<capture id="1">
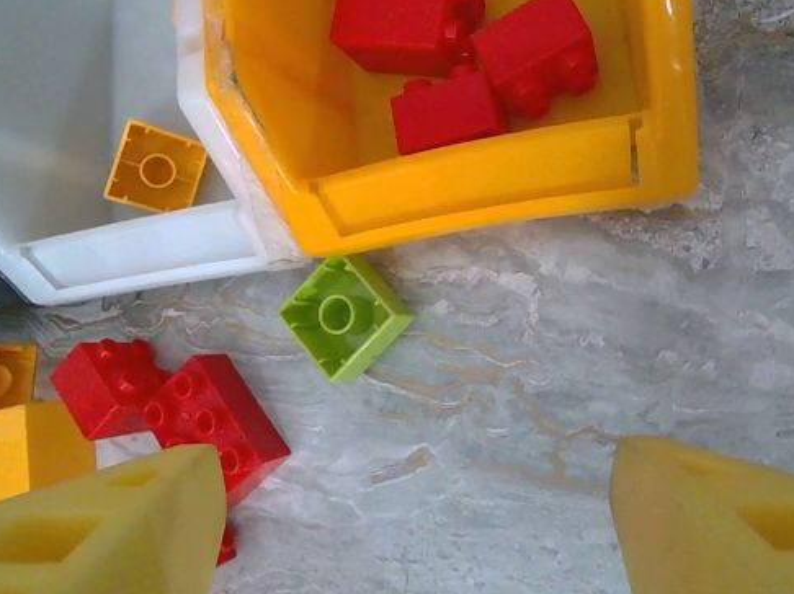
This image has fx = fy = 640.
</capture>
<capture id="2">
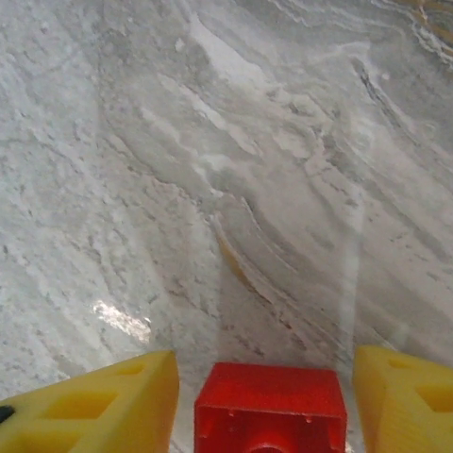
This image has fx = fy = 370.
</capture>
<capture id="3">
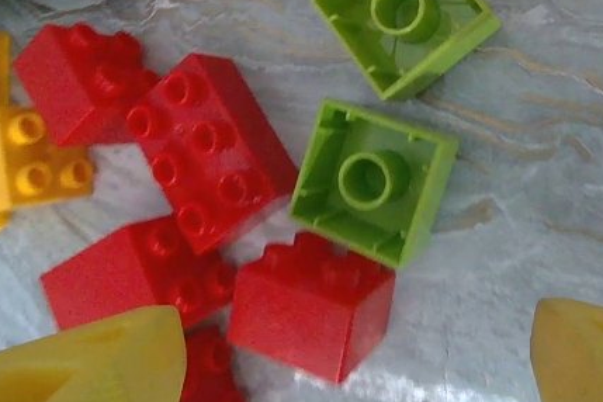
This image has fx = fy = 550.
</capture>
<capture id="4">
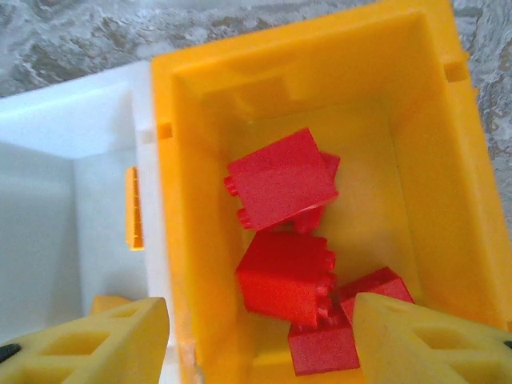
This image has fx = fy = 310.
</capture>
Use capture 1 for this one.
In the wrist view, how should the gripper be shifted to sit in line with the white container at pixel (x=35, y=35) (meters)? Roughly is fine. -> Left 0.15m, then up 0.03m.
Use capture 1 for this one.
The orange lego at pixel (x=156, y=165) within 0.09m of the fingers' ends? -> Nope.
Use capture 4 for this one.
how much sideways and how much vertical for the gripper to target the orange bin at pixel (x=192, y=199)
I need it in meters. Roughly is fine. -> Left 0.03m, then up 0.01m.
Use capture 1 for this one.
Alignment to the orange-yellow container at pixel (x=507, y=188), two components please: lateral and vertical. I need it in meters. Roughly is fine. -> Right 0.03m, then up 0.01m.
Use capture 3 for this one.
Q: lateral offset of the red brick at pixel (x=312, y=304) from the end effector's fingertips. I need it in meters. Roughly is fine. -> Left 0.01m.
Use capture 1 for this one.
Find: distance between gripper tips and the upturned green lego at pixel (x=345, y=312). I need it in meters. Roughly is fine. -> Around 0.13m.
